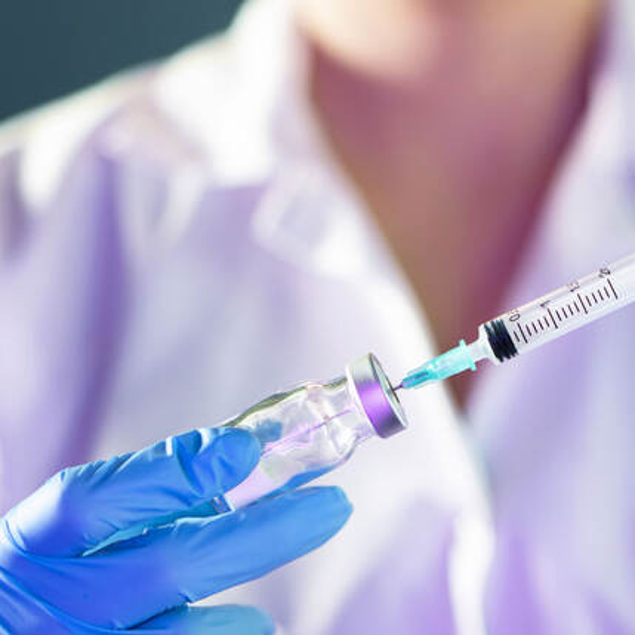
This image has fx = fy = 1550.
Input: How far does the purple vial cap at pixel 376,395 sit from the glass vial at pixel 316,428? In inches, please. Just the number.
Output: 0.8
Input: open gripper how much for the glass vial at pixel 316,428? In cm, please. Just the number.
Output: 2.1
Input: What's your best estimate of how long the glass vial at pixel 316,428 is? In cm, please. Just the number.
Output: 5.1
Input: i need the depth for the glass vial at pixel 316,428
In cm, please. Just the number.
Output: 36.8
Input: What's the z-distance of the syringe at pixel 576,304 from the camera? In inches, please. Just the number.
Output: 14.8
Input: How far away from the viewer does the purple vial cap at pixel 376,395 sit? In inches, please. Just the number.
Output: 14.1
